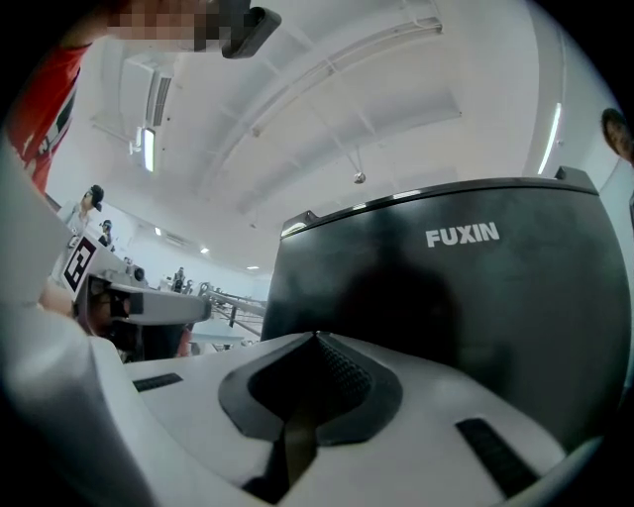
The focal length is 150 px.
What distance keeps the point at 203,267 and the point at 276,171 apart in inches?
211.25

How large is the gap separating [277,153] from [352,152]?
4.688 ft

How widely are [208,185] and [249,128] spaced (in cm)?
205.8

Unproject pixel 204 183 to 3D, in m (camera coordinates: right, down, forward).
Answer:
(-2.806, -1.772, 2.998)

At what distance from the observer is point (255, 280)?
7008mm

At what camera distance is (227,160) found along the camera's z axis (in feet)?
7.87

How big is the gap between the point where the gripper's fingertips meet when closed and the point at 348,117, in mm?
2797

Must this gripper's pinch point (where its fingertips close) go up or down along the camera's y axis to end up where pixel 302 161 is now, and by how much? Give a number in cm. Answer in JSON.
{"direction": "up", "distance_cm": 193.2}

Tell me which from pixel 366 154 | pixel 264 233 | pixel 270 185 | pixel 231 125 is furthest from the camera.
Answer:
pixel 264 233

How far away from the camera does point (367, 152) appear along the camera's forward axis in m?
2.40

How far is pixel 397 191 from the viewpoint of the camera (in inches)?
123.89

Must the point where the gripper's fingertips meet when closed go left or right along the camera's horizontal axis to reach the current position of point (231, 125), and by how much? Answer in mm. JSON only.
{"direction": "left", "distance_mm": 1431}

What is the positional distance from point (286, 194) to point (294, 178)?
0.88 meters

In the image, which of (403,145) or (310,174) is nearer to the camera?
(403,145)

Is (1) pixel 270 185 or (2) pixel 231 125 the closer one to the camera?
(2) pixel 231 125

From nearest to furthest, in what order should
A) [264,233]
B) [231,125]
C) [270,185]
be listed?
[231,125], [270,185], [264,233]

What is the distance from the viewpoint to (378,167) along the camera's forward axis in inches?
105.19

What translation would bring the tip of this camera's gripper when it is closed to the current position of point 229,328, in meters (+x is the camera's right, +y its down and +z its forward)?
(-0.943, 0.741, 1.278)

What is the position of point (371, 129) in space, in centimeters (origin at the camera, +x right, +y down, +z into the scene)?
(82.4, -190.0, 179.6)

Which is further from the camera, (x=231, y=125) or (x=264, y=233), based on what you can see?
(x=264, y=233)

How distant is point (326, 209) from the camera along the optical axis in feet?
13.97

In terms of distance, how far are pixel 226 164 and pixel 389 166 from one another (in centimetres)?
331.1

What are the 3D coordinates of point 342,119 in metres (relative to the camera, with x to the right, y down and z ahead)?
(0.386, -2.111, 1.843)

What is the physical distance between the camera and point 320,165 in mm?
2606

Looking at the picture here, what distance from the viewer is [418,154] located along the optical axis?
217.3cm

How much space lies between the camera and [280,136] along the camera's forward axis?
2.19 m

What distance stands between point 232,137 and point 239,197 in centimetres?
209.4
